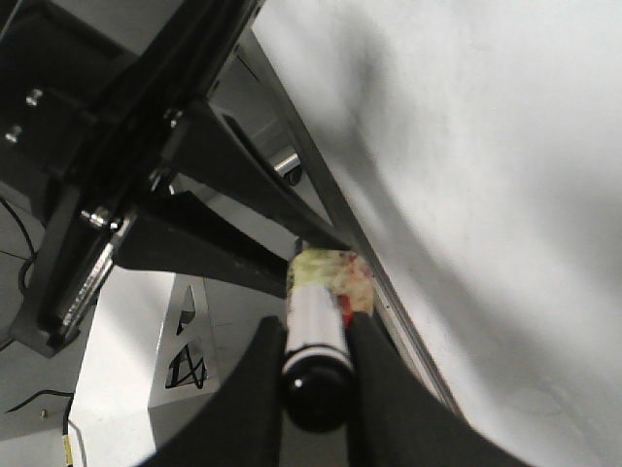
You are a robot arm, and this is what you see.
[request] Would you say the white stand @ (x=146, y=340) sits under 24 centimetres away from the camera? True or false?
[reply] false
